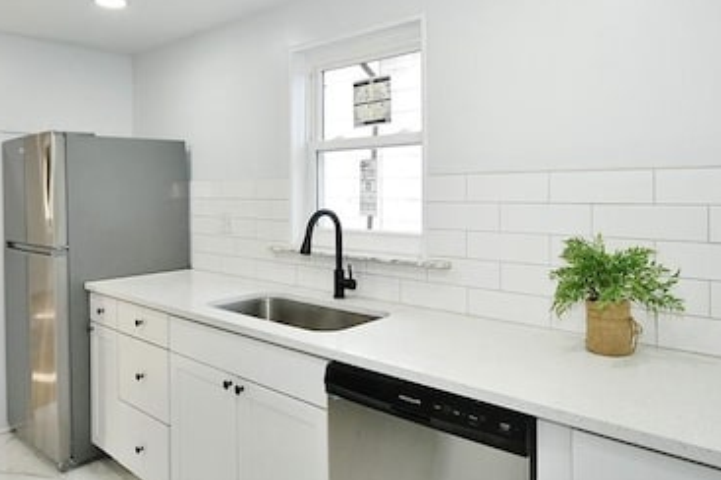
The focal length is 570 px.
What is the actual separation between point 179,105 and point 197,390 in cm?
178

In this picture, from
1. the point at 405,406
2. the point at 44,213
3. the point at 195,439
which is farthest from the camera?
the point at 44,213

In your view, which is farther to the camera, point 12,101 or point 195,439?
point 12,101

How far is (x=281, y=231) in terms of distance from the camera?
2751 millimetres

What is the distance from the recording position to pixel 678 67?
1.57 m

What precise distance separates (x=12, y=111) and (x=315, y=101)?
5.93 feet

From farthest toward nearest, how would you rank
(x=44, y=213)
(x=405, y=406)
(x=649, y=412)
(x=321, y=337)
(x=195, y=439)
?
1. (x=44, y=213)
2. (x=195, y=439)
3. (x=321, y=337)
4. (x=405, y=406)
5. (x=649, y=412)

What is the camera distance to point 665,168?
1610 mm

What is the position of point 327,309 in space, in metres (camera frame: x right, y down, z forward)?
(-0.14, 0.28, 2.38)

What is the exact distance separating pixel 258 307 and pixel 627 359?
1.56m

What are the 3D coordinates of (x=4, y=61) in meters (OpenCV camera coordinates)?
(-1.98, -0.99, 3.08)

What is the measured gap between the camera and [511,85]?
1.89 metres

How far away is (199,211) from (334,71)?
1.18 metres

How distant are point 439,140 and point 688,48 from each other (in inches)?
33.2

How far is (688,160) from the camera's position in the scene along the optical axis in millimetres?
1570

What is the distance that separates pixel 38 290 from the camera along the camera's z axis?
9.47ft

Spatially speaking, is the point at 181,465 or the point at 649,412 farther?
the point at 181,465

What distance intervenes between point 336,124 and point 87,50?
6.14 ft

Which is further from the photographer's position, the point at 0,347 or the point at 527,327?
the point at 0,347

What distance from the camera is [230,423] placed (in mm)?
2077

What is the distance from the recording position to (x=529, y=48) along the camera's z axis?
6.03ft

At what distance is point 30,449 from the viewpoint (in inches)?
122

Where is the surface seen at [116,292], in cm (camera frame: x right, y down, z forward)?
(-111, 23, 262)
